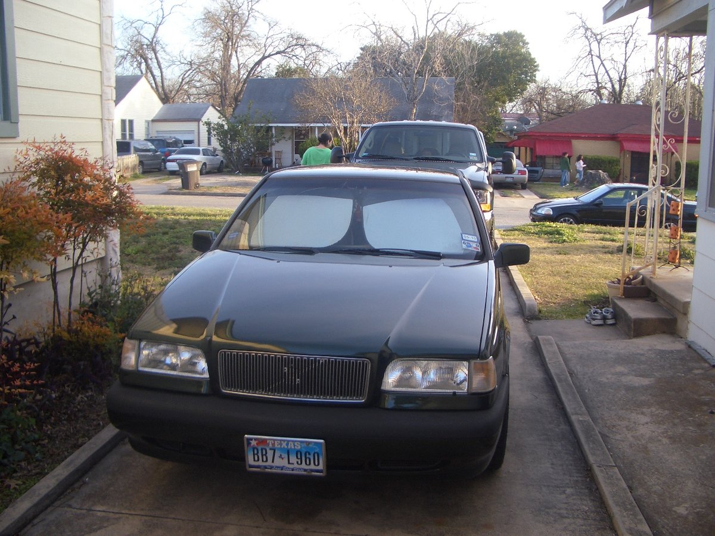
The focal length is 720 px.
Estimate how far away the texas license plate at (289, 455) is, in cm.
275.0
